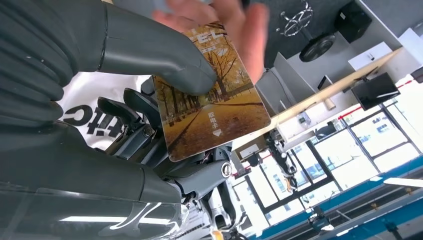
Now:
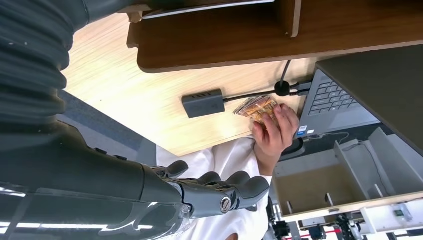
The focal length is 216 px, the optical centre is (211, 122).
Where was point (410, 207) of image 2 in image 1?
[309, 113]
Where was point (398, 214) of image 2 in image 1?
[302, 121]
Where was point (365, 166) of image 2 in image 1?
[275, 90]
